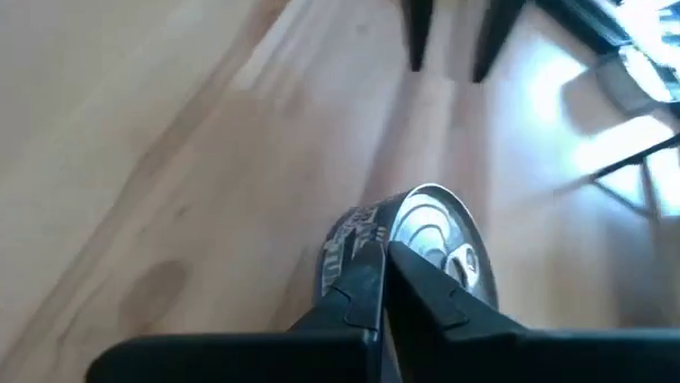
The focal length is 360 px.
Question: Looking at this photo, what's the depth of pixel (356, 175)?
Answer: 8.0 in

Question: What depth would a depth sensor at the camera report for pixel (389, 140)?
Answer: 8.9 in

Question: how far away is pixel (363, 169) from pixel (389, 140)
Answer: 1.2 in

Question: How much more distant than pixel (14, 147) is pixel (333, 192)?
Answer: 2.1 in

Question: So how far away from us is pixel (618, 9) in this picture?
Answer: 19.2 in

Question: If you measured straight from pixel (14, 147) to pixel (356, 175) with a ruler, what would you get?
Answer: 5.7 in

Question: depth of pixel (184, 91)
Answer: 7.0 in

Question: So is pixel (363, 169) further from the camera than 4 in, would you say?
Answer: Yes

